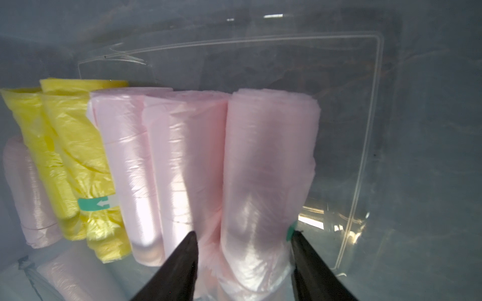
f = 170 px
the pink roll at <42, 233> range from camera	0.201m
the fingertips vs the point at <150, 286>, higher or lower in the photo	Higher
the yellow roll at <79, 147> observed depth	0.108m
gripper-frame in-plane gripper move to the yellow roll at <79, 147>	Left 0.105m, up 0.039m
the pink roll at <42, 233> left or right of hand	Left
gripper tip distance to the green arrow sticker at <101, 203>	0.104m
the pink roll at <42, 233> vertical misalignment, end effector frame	Down 0.088m
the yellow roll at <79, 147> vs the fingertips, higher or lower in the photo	Higher
